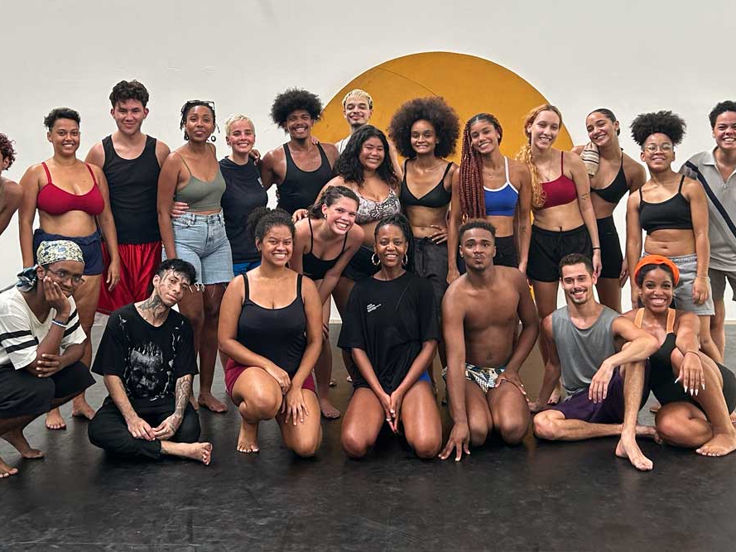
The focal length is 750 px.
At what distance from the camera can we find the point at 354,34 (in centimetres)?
644

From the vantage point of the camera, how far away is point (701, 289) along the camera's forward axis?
3.69 m

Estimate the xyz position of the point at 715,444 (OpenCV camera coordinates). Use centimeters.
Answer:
(147, 72, 321)

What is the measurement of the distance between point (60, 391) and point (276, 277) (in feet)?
3.45

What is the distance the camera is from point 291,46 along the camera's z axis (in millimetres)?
6499

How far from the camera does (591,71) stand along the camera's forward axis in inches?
250

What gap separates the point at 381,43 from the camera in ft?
21.0

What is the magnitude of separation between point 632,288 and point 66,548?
272cm

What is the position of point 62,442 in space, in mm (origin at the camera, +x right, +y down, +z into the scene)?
(-1412, 769, 3458)

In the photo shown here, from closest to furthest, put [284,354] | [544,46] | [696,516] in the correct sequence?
[696,516] → [284,354] → [544,46]

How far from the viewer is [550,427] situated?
11.0 feet

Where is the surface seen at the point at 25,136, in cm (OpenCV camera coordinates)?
(-305, -125, 666)

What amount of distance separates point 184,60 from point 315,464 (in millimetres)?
4499

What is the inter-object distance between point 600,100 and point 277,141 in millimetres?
2779

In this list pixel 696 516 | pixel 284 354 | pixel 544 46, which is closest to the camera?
pixel 696 516

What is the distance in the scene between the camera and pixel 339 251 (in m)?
3.73

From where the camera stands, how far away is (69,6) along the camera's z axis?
6517 millimetres

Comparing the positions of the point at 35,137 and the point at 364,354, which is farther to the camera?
the point at 35,137

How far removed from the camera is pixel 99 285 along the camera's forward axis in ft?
12.4

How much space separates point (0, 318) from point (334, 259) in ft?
5.01

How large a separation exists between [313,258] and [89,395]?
1.65 meters

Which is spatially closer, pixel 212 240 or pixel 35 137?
pixel 212 240

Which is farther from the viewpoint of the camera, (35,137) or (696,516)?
(35,137)
